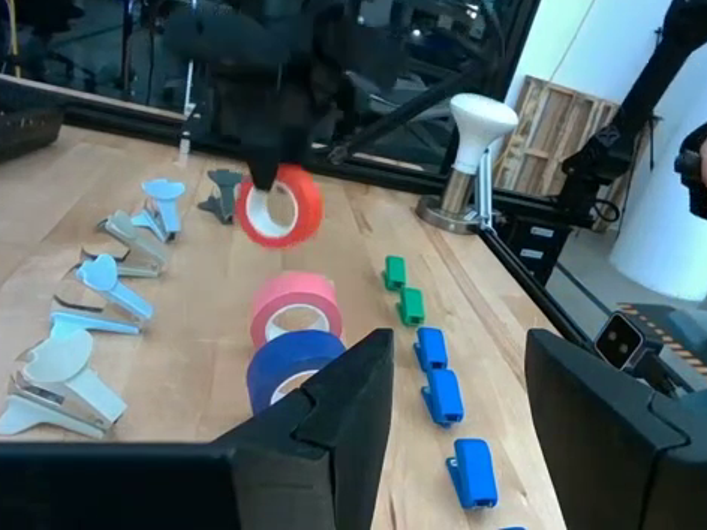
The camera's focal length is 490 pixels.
By how much, and which way, is the red roll at (282, 208) off to the side of the gripper? Answer in a sentence. Answer: The left-right offset of the red roll at (282, 208) with respect to the end effector is 11.8 centimeters left.
Along the viewing direction, how far away is the red roll at (282, 208)? Answer in a sentence. Answer: In camera coordinates, the red roll at (282, 208) has a depth of 39.4 centimeters.
